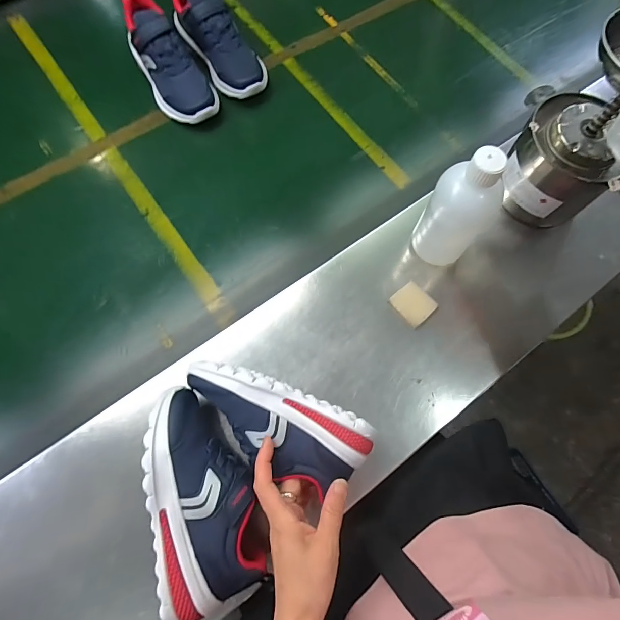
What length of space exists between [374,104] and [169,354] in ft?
1.81

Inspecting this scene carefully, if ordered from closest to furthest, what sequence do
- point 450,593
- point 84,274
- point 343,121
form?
1. point 450,593
2. point 84,274
3. point 343,121

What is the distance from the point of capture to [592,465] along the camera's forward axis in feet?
3.60

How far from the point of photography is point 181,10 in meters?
0.61

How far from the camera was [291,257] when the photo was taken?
55.5 cm

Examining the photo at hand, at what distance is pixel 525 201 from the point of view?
19.45 inches

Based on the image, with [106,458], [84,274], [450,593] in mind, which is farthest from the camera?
[84,274]

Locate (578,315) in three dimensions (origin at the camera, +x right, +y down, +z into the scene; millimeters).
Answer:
(786, 17, 1000)

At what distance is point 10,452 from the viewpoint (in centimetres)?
47.8

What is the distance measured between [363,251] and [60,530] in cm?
49.2

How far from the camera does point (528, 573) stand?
0.33 meters

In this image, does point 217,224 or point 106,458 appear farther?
point 217,224

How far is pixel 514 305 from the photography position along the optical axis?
50.0 centimetres

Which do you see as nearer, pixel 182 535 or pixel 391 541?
pixel 182 535

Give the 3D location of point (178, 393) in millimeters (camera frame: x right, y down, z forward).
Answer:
(-142, 91, 408)

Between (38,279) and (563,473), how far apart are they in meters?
1.41

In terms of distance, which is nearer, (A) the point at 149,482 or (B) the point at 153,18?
(A) the point at 149,482

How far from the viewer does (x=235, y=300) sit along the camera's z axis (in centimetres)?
52.9

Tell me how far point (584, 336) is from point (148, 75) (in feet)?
4.92

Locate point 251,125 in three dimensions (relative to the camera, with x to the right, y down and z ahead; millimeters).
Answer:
(-96, -313, 626)

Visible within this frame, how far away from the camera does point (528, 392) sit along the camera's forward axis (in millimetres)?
1173

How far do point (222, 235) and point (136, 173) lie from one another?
179 mm

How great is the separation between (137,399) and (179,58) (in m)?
0.52
